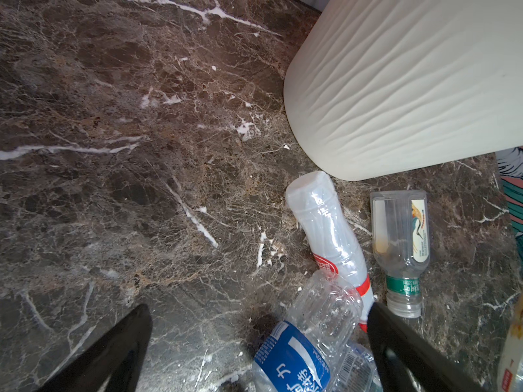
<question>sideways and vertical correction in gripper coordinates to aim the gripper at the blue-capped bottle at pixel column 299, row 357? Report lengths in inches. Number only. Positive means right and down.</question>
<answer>[1.5, 4.9]</answer>
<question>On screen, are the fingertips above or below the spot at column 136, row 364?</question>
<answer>above</answer>
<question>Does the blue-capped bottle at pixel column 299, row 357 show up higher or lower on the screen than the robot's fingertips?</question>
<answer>lower</answer>
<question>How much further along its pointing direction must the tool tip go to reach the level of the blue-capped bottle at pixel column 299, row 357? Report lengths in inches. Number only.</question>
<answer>2.0</answer>
